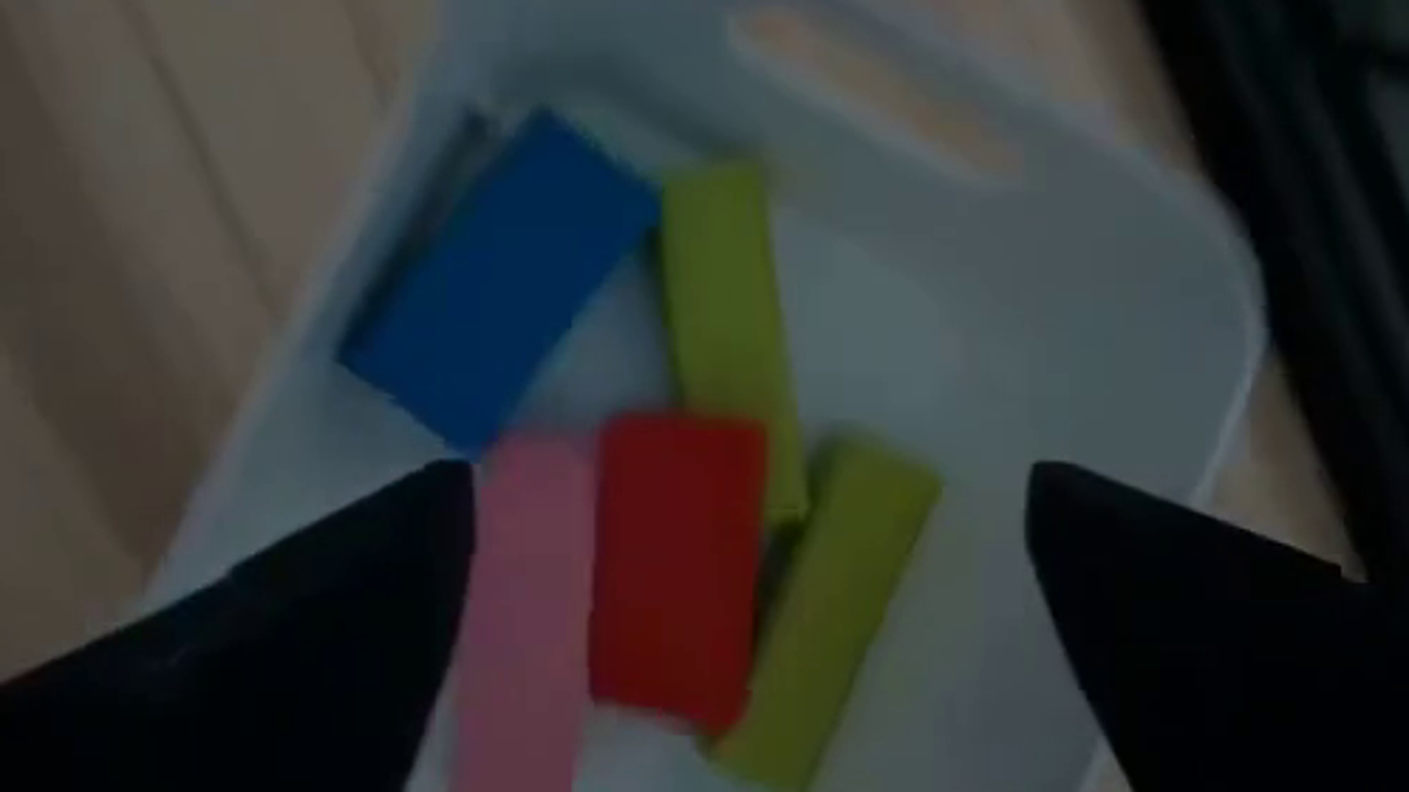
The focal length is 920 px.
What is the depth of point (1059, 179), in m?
0.152
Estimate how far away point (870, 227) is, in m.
0.206
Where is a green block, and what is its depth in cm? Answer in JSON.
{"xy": [728, 340], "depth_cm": 19.3}
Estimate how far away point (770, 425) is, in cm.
19.2
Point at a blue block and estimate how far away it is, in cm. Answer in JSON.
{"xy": [558, 213], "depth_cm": 17.2}
